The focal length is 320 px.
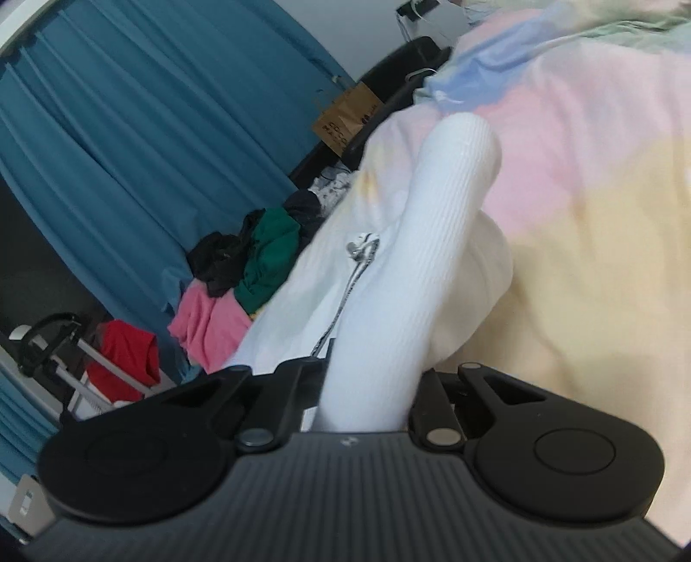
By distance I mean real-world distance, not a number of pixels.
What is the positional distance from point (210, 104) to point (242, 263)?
77.6 centimetres

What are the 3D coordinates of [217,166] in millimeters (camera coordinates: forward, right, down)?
(1263, -588, -467)

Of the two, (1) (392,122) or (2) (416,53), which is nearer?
(1) (392,122)

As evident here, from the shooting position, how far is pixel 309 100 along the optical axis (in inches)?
55.66

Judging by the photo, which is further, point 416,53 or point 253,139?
point 253,139

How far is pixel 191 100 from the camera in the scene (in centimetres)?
116.3

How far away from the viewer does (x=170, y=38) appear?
1046 mm

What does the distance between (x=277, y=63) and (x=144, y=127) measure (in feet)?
2.32

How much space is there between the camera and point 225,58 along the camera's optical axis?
1195 millimetres

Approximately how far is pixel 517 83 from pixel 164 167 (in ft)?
4.43

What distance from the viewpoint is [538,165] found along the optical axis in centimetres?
21.6

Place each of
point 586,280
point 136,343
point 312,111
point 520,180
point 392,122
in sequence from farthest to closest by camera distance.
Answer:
point 312,111 → point 136,343 → point 392,122 → point 520,180 → point 586,280

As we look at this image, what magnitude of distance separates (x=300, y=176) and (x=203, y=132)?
0.50 metres

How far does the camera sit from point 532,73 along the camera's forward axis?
311 millimetres

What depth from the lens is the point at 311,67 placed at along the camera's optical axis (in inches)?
54.93

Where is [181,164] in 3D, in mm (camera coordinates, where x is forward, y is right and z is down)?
(1205, -746, -472)

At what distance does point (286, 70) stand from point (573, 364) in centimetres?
166.3

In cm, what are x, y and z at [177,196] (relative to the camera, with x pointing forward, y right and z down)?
(122.4, -75.9, -33.6)

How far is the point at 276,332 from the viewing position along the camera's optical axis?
0.34m

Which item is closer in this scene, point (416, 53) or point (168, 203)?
point (416, 53)

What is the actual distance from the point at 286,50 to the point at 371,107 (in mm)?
630

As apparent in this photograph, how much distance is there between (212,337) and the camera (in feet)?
3.24

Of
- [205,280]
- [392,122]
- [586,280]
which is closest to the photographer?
[586,280]
